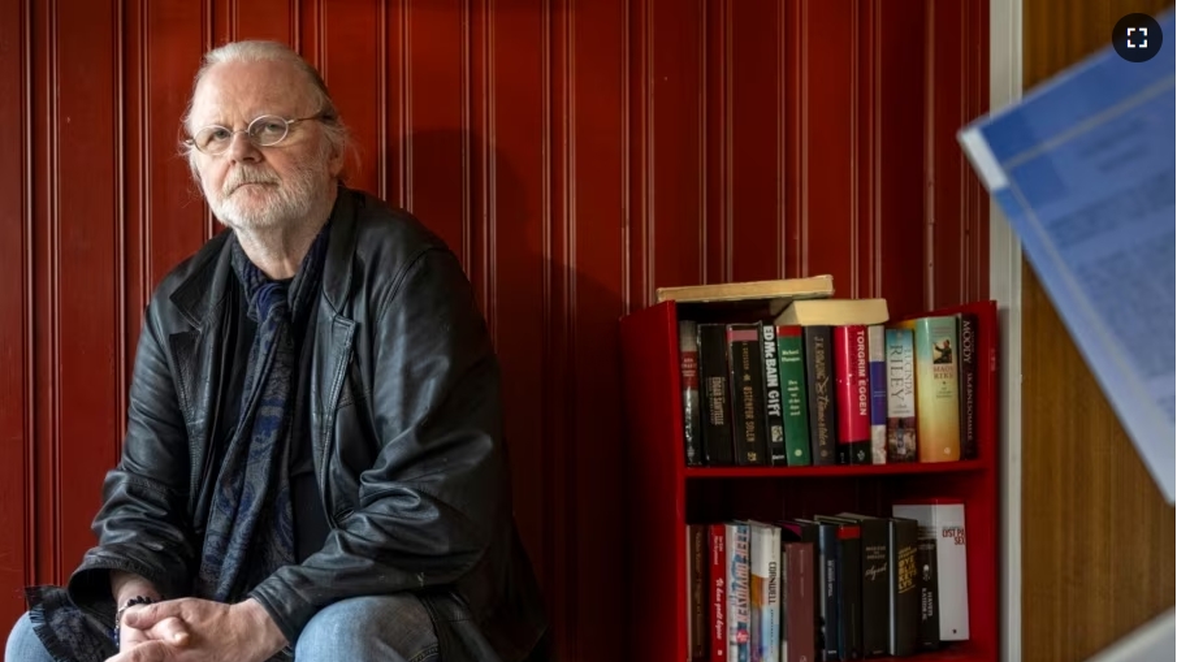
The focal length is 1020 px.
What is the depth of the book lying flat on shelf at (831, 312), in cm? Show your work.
Endpoints: (779, 313), (888, 311)
Actual span ≈ 19.3 cm
Span in pixels = √((888 - 779)² + (313 - 311)²) = 109 px
Depth = focal length × actual span / span in pixels = 1020 × 19.3 / 109 = 180.6 cm
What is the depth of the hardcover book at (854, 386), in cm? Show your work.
Endpoints: (849, 325), (854, 464)
Actual span ≈ 24.5 cm
Span in pixels = √((854 - 849)² + (464 - 325)²) = 139 px
Depth = focal length × actual span / span in pixels = 1020 × 24.5 / 139 = 179.8 cm
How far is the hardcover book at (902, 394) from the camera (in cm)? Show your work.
Endpoints: (899, 326), (902, 461)
Actual span ≈ 24.1 cm
Span in pixels = √((902 - 899)² + (461 - 326)²) = 135 px
Depth = focal length × actual span / span in pixels = 1020 × 24.1 / 135 = 182.1 cm
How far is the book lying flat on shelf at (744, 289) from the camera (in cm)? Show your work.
Endpoints: (656, 294), (833, 285)
Actual span ≈ 31.0 cm
Span in pixels = √((833 - 656)² + (294 - 285)²) = 177 px
Depth = focal length × actual span / span in pixels = 1020 × 31.0 / 177 = 178.6 cm
